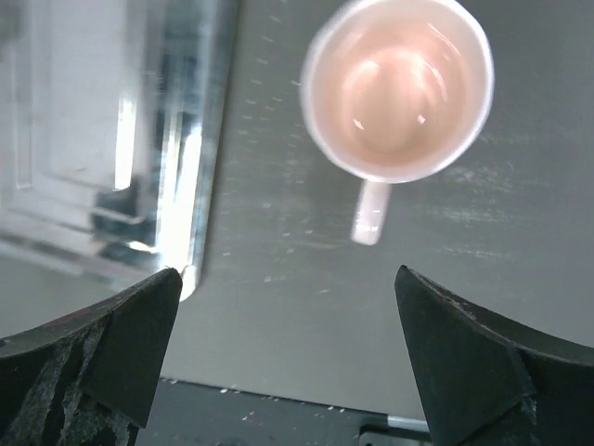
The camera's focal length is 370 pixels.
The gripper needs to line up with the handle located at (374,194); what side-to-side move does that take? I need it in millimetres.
right 62 millimetres

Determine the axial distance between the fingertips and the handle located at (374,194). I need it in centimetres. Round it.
approximately 11 centimetres

